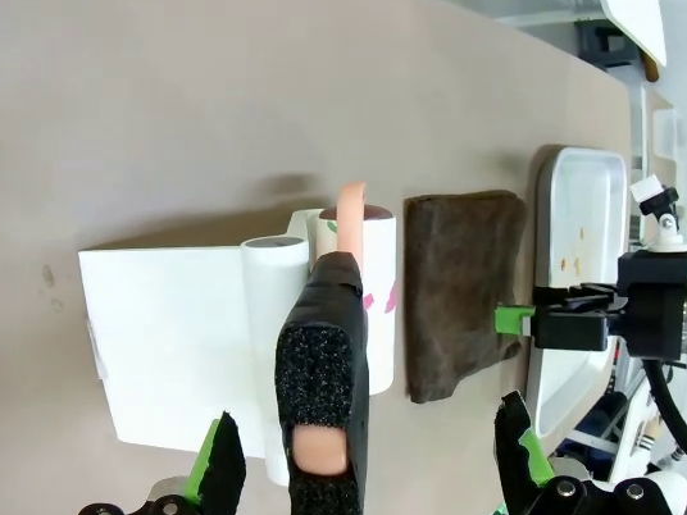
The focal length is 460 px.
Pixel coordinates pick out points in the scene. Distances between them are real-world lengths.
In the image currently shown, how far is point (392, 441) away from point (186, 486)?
11.57 inches

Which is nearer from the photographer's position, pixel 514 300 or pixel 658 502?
pixel 658 502

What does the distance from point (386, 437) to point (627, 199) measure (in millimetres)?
589

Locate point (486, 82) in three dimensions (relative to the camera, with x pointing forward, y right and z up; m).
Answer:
(0.388, 0.129, 0.158)

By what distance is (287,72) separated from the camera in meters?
0.25

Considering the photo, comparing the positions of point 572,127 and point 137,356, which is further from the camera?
point 572,127

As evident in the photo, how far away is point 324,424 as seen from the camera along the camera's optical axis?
117 mm

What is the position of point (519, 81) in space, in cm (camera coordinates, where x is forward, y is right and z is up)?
(42.7, 17.9, 17.8)

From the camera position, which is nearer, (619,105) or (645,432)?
(619,105)

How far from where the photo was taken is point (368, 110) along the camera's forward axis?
299 millimetres

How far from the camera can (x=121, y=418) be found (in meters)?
0.21

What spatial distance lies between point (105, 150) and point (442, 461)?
1.312 feet

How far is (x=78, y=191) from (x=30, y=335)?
0.233 ft

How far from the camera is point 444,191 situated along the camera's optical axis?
14.29 inches

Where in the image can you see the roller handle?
[321, 429]

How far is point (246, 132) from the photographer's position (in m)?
0.24

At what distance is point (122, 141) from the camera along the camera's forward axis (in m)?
0.20

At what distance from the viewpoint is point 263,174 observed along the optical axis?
0.25 meters
